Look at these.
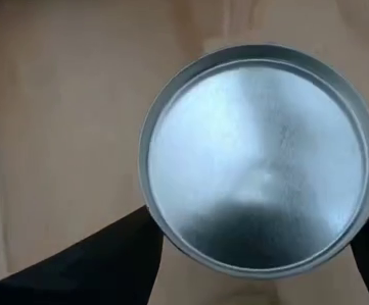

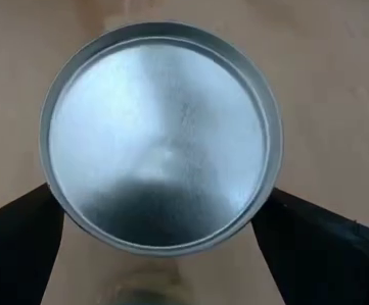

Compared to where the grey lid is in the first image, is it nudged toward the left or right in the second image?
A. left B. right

A.

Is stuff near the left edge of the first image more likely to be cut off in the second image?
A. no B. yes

B.

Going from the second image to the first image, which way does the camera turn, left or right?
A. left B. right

A.

